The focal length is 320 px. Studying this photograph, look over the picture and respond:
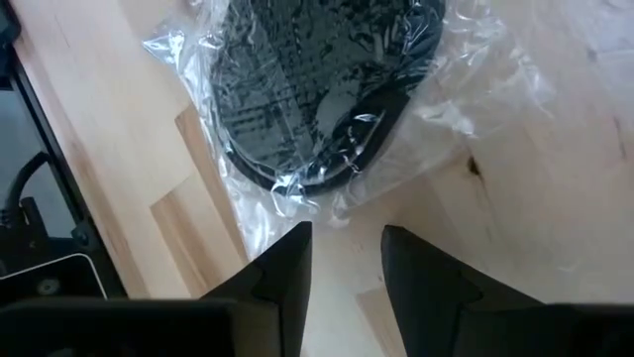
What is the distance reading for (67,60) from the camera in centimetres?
17.4

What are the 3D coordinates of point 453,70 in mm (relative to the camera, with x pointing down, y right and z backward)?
(-30, 38, -89)

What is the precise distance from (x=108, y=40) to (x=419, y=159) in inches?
6.23

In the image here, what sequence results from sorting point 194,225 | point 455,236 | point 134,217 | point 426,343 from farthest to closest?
point 134,217 > point 194,225 > point 455,236 > point 426,343

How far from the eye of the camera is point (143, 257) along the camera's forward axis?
0.172 meters

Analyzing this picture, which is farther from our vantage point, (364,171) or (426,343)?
(364,171)

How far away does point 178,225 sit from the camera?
15.4 cm

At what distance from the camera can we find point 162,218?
0.159 metres

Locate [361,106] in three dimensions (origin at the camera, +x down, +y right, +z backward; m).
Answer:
(-0.022, 0.013, -0.097)

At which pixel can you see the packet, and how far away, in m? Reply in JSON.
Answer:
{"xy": [317, 89], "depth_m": 0.102}

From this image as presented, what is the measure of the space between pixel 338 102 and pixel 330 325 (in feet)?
0.274

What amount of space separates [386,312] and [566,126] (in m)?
0.078

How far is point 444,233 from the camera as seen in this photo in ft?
0.322

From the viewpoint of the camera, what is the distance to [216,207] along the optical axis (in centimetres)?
14.1

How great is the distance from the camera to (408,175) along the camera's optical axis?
0.327 ft

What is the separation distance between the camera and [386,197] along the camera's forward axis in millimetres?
104
